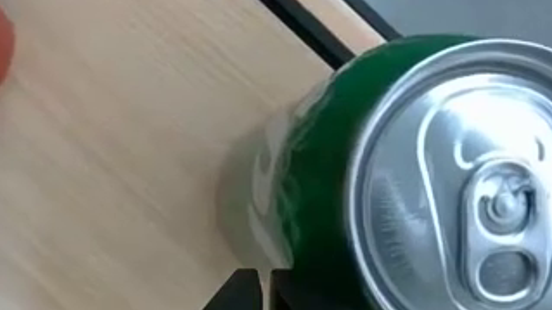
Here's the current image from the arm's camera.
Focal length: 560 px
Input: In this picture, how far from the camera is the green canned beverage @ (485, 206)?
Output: around 9.7 centimetres
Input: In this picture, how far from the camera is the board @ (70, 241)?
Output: around 19.3 centimetres
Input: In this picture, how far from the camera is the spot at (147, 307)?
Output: around 19.8 centimetres
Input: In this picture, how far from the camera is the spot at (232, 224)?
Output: around 20.6 centimetres
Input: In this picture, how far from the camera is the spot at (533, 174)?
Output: around 9.9 centimetres
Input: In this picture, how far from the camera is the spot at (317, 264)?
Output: around 9.7 centimetres
